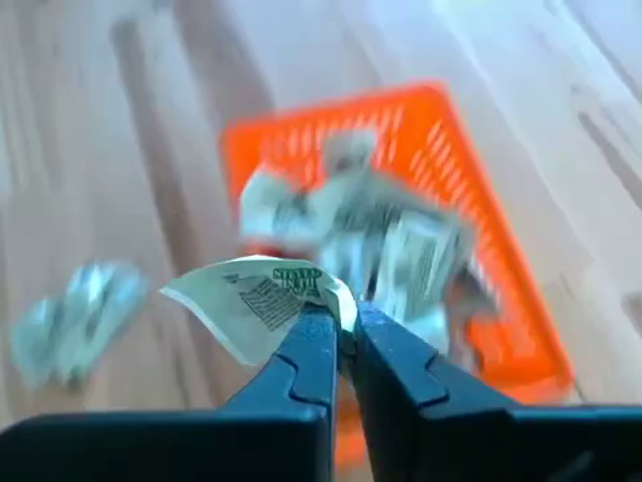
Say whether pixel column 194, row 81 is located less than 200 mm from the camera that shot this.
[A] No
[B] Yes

A

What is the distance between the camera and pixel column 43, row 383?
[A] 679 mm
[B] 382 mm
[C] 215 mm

C

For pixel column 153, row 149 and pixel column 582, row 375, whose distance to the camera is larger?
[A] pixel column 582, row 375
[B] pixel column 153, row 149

B

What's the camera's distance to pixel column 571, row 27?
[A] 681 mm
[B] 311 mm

B

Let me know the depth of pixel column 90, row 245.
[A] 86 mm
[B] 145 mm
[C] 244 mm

C

